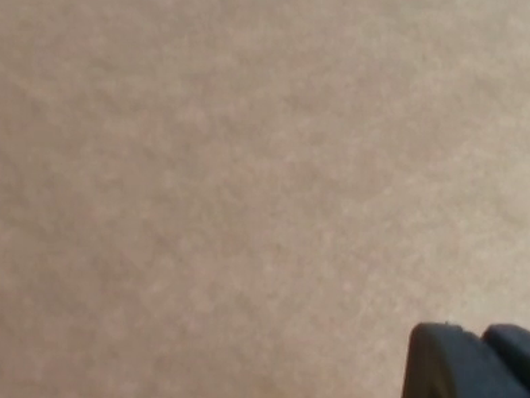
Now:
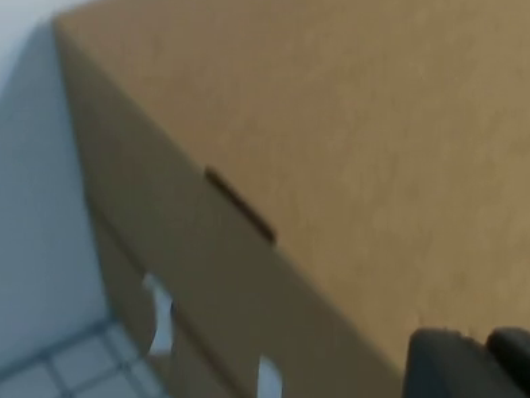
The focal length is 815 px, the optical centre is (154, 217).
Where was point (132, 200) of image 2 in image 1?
out of view
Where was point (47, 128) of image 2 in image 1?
out of view
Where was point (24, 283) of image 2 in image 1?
out of view
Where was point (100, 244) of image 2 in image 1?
out of view
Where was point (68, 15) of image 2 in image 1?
out of view
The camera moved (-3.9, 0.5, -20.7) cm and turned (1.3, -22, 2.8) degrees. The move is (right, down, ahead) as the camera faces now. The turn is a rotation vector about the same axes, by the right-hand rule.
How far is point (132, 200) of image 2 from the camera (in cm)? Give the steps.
Match in image 1: out of view, so can't triangulate
Depth by eye: about 47.8 cm
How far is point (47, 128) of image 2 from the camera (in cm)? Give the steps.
Match in image 1: out of view, so can't triangulate
Depth by eye: about 51.7 cm
